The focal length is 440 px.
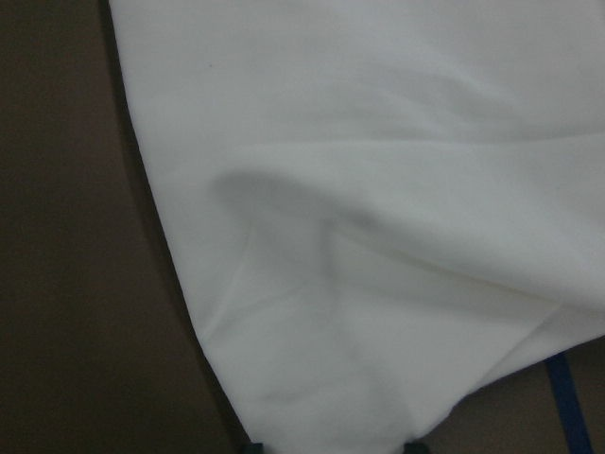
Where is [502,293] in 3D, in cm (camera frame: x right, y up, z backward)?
(8.3, -2.7, -18.2)

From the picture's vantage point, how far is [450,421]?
6.76 inches

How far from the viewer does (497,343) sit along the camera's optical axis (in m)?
0.18

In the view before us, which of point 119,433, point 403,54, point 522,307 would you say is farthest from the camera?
point 403,54

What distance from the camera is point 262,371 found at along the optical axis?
0.547 feet

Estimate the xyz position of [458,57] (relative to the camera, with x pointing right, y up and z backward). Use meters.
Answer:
(0.075, 0.083, -0.212)

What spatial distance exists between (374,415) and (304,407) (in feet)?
0.09

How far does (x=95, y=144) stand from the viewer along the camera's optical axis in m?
0.19

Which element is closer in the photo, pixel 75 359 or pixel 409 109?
pixel 75 359

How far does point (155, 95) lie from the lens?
0.19m

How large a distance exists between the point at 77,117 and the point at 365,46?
0.435 ft

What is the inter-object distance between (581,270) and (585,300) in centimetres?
1.2

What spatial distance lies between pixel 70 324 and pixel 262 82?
0.13 meters

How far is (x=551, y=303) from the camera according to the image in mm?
182

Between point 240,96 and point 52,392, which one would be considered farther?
point 240,96

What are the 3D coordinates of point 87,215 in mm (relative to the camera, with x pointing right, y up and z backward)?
(-88, 6, -180)

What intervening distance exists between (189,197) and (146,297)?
0.143ft

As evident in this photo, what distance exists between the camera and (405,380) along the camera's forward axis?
168 millimetres

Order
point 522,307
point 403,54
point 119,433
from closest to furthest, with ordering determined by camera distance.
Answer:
point 119,433
point 522,307
point 403,54

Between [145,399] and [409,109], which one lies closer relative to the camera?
[145,399]

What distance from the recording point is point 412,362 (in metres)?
0.17

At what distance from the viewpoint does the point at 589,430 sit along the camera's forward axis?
17.6cm

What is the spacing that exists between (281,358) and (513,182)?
0.13 meters
